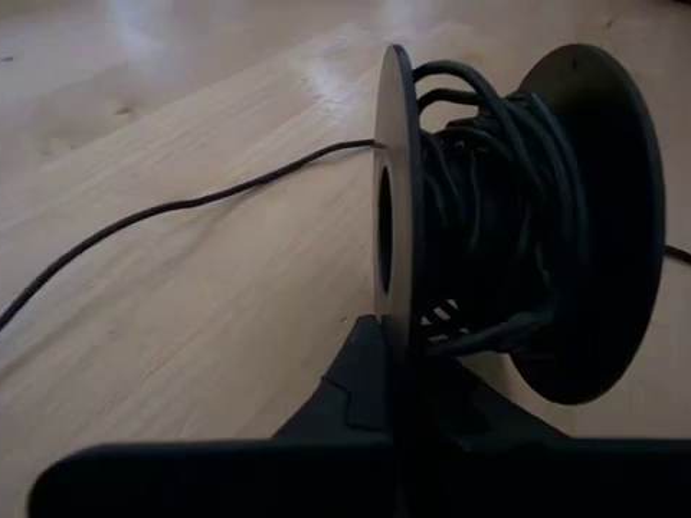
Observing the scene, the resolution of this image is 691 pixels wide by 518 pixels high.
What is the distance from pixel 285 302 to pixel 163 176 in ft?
0.226

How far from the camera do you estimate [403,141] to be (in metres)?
0.078

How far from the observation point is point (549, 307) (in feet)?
0.271

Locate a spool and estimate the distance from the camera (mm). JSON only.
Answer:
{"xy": [506, 236], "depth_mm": 88}

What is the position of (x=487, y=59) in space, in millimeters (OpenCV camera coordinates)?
(79, -111, 258)

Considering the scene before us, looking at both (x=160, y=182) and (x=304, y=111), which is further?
(x=304, y=111)

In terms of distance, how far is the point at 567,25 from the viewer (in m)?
0.314

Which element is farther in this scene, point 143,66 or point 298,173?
point 143,66

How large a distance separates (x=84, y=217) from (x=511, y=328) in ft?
0.411

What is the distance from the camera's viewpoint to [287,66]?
0.226 meters

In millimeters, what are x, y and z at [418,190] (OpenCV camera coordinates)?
(11, -11, 73)

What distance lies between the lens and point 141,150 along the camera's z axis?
0.167m

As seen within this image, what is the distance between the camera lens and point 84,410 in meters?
0.099

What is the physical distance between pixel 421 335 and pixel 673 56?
32.0 cm

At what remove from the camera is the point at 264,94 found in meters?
0.205

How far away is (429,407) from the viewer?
0.071 m

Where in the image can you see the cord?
[102,236]

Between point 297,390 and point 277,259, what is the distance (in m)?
0.042

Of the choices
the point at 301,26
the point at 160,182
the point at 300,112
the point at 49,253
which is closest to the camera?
the point at 49,253
